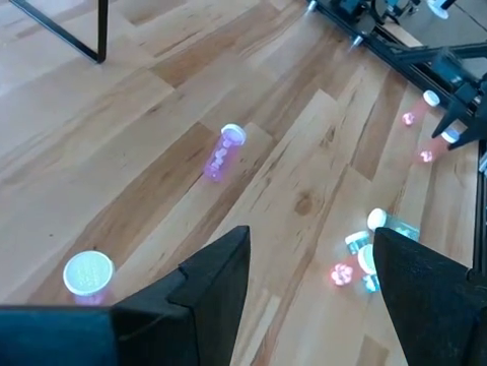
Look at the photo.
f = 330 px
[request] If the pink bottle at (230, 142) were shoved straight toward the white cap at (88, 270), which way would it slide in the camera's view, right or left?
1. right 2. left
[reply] 2. left
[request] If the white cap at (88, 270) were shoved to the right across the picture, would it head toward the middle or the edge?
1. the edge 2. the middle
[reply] 2. the middle
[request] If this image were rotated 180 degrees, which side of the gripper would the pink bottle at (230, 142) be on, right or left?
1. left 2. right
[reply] 2. right
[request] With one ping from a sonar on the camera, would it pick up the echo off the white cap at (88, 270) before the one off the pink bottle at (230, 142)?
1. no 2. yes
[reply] 2. yes
